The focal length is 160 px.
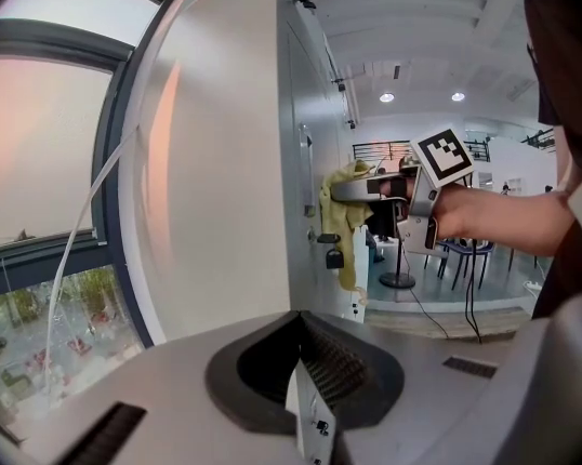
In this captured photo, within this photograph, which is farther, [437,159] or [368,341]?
[437,159]

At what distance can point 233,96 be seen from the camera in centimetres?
14.2

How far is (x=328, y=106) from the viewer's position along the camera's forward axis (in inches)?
12.10

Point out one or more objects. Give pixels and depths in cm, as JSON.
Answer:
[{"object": "cloth", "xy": [345, 218], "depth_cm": 23.8}]

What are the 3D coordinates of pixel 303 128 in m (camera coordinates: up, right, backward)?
(0.121, 0.014, -0.170)

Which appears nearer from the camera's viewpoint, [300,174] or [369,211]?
[300,174]

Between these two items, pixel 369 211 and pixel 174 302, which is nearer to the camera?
pixel 369 211

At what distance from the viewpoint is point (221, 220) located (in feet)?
0.553

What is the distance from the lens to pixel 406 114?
3552mm

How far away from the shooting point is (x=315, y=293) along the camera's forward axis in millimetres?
209

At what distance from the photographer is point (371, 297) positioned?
1.416 meters

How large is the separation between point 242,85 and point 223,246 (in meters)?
0.176

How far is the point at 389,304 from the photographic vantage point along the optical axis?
1.297 m

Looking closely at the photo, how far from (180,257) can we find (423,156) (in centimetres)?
35.6

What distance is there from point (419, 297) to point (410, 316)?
224mm

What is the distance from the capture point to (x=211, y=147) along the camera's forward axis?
0.536 feet

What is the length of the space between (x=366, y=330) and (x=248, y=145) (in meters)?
0.170

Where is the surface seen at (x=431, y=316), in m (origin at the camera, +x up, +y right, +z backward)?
(-0.757, 1.250, -1.084)
